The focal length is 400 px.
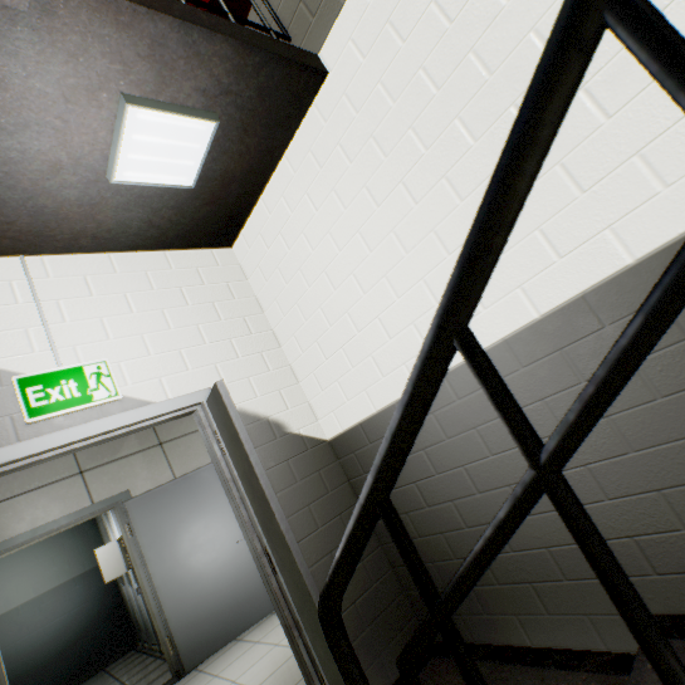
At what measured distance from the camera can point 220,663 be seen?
4223 millimetres

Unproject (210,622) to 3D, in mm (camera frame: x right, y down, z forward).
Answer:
(-1574, 3329, 4622)

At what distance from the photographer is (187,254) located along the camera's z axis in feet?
10.5

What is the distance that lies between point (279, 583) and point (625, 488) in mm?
1892

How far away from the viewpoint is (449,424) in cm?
230

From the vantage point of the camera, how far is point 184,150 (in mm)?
2312

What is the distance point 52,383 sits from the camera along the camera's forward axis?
85.4 inches

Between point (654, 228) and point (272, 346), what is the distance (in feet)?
8.02

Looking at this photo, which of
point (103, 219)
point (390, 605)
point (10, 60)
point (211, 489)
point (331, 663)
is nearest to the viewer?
point (10, 60)

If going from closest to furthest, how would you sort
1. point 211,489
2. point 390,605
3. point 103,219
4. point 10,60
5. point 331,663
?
1. point 10,60
2. point 331,663
3. point 103,219
4. point 390,605
5. point 211,489

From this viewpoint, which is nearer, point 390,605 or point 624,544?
point 624,544

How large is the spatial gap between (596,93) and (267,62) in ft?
5.16

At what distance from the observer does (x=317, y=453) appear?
2973mm

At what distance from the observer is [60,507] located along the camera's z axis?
4.48 m

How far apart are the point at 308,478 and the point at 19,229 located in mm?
2370

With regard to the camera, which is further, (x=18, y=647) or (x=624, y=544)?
(x=18, y=647)

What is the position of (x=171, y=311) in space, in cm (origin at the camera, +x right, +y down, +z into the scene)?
(-124, -22, 286)

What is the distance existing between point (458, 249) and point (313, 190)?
44.6 inches

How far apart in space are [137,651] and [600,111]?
9.14m

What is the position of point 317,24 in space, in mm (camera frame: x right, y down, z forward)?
(-156, -1874, 2418)

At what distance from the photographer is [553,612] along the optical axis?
208cm

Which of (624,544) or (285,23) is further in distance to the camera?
(285,23)

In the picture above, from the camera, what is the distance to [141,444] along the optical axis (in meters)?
5.30
